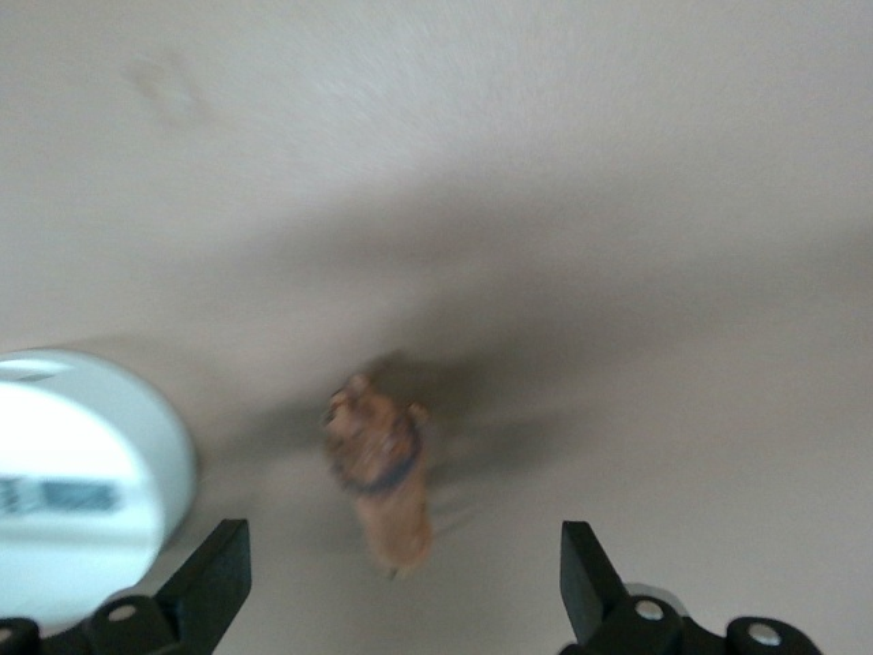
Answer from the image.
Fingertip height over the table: 0.092 m
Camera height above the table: 0.228 m
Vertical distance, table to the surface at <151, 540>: 0.032 m
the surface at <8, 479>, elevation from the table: 0.032 m
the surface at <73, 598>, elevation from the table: 0.038 m
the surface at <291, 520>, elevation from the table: 0.000 m
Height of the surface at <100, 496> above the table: 0.031 m
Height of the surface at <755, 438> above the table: 0.000 m
